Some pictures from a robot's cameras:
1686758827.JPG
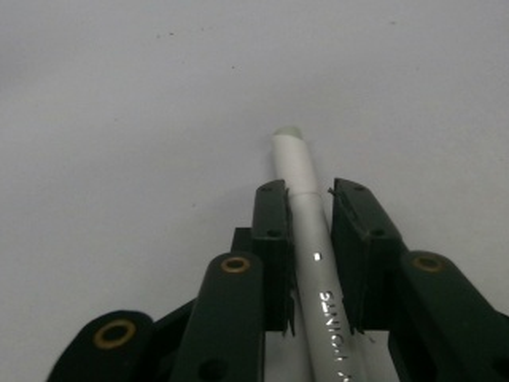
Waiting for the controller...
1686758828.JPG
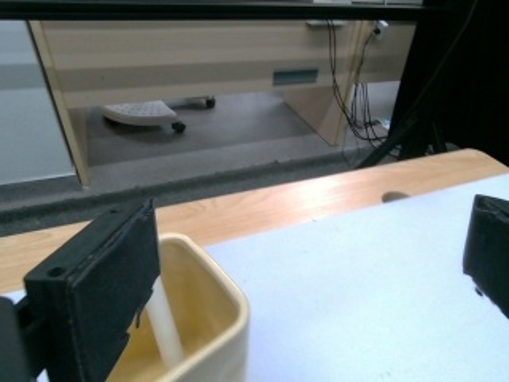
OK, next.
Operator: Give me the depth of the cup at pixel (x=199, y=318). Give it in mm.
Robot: ~244 millimetres
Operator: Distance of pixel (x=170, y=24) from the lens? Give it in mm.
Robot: ~1173 millimetres
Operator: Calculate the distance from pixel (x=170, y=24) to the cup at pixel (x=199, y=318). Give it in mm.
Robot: ~1158 millimetres
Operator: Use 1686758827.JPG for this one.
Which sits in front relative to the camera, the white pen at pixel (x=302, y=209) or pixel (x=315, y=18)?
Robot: the white pen at pixel (x=302, y=209)
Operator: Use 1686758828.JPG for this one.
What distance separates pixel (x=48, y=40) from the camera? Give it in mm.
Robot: ~1082 millimetres
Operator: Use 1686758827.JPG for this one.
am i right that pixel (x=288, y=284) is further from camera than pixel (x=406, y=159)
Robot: no
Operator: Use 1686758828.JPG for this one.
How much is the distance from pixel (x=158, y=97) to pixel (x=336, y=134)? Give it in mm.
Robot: ~878 millimetres
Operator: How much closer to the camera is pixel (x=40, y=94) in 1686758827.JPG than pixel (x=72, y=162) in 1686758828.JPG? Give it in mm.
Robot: 1172 millimetres
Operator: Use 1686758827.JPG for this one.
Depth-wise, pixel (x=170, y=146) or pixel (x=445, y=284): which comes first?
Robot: pixel (x=445, y=284)
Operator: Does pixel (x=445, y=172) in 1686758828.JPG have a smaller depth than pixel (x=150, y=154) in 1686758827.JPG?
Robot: no
